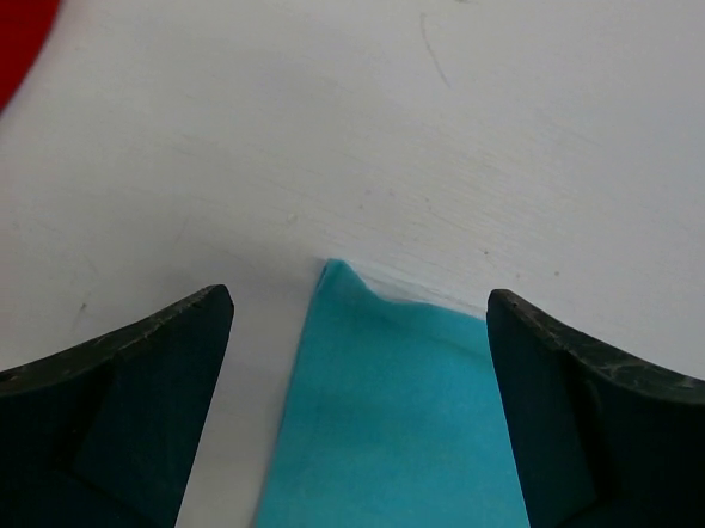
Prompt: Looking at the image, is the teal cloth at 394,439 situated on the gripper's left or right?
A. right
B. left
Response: A. right

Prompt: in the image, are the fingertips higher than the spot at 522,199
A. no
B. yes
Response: A. no

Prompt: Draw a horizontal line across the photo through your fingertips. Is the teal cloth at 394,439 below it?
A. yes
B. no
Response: A. yes

